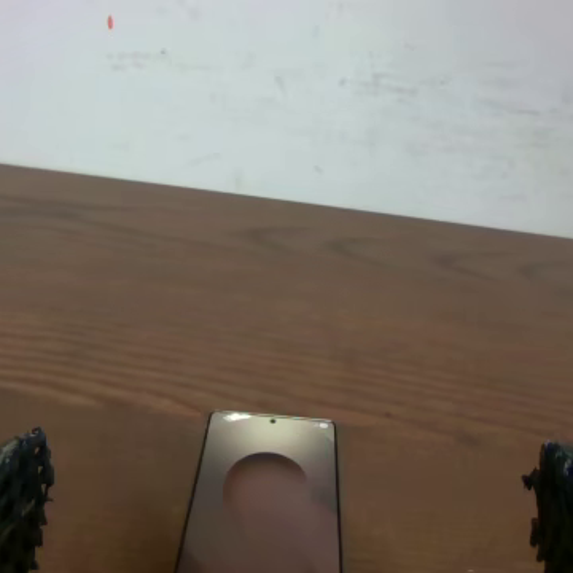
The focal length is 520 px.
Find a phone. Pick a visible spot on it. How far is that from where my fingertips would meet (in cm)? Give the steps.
Where the fingertips would meet: at (297, 470), depth ≈ 9.5 cm
Phone: at (261, 527), depth ≈ 26.4 cm
Forward = object depth − fingertip depth = 26.4 − 9.5 = 16.9 cm
Right of the fingertips ≈ -2.0 cm
Down from the fingertips ≈ 8.9 cm
Total distance = √(forward² + right² + down²) = √(16.9² + (-2.0)² + 8.9²) = 19.2 cm
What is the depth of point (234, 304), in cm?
42.5
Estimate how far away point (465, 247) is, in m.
0.580
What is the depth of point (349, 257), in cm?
52.3
